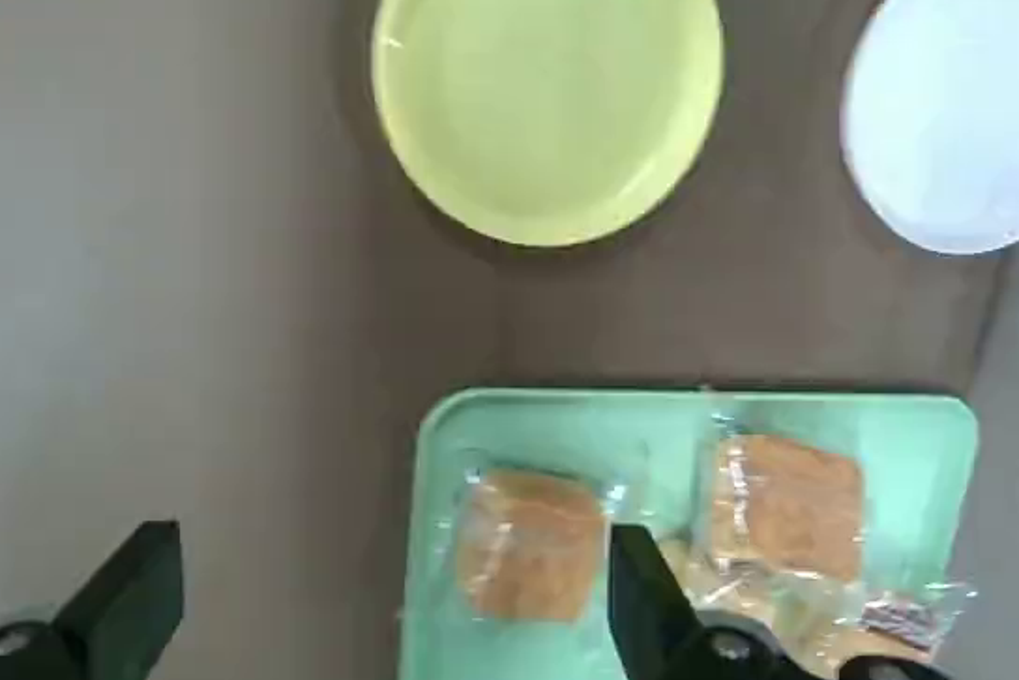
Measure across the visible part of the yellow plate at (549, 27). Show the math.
Physical span ≈ 18.7 cm
Edges: (373, 58), (720, 58)
Apparent span = 720 - 373 = 347 px
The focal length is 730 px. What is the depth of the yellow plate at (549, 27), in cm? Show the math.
Depth = focal length * physical span / apparent span = 730 * 18.7 / 347 = 39.3 cm
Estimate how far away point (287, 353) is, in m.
0.401
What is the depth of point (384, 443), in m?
0.423
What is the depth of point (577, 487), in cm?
43.6
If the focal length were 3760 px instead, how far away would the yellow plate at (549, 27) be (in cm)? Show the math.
Depth = focal length * physical span / apparent span = 3760 * 18.7 / 347 = 202.6 cm
